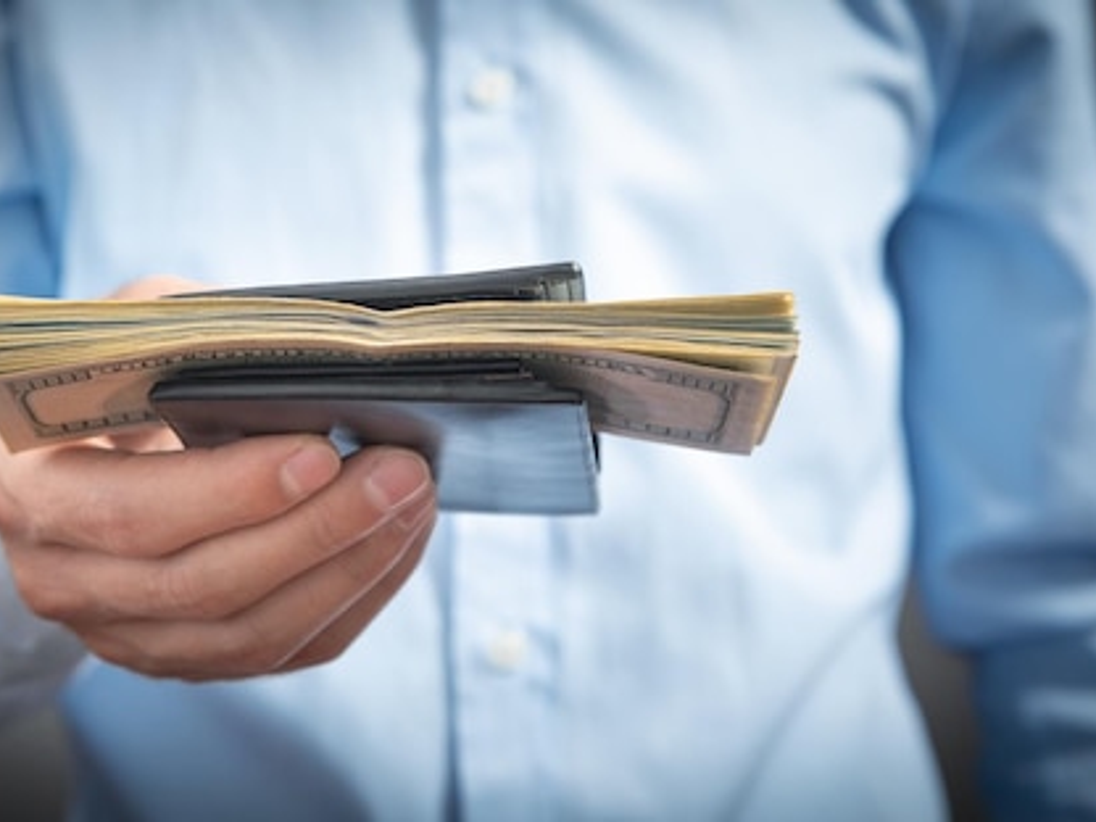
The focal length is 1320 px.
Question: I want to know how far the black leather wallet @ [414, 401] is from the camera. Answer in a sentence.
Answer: The camera sees the black leather wallet @ [414, 401] at a depth of 25.5 centimeters.

